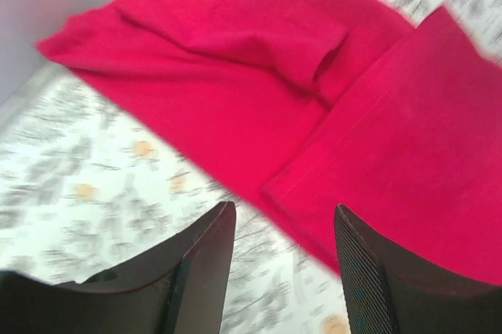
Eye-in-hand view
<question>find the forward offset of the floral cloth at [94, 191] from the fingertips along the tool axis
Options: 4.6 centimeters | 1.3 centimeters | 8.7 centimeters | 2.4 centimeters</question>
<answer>8.7 centimeters</answer>
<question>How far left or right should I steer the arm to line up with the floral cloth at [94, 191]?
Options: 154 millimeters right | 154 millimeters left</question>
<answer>154 millimeters left</answer>
